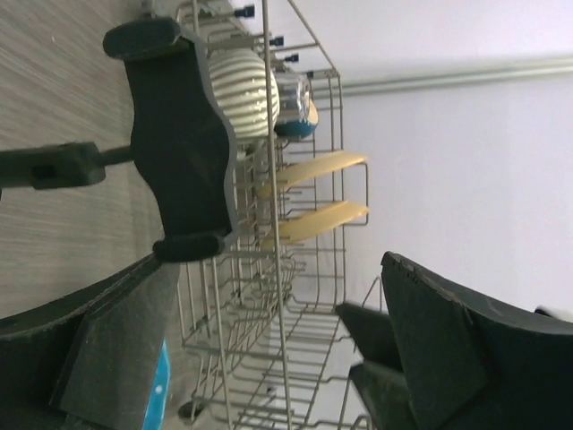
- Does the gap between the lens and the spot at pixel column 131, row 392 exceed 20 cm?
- No
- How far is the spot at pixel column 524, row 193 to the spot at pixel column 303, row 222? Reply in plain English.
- The straight-line distance between the spot at pixel column 524, row 193 and the spot at pixel column 303, row 222 is 51.0 cm.
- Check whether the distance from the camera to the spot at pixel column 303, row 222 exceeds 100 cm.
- No
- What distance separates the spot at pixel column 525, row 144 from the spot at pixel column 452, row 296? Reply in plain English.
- The distance from the spot at pixel column 525, row 144 to the spot at pixel column 452, row 296 is 81.3 cm.
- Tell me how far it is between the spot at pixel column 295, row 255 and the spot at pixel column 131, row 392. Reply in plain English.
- As the crow flies, the spot at pixel column 295, row 255 to the spot at pixel column 131, row 392 is 71.1 cm.
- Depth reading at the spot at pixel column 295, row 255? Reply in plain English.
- In this image, the depth of the spot at pixel column 295, row 255 is roughly 81.1 cm.
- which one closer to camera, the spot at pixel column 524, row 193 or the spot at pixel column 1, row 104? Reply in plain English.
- For the spot at pixel column 524, row 193 versus the spot at pixel column 1, row 104, closer to the camera is the spot at pixel column 1, row 104.
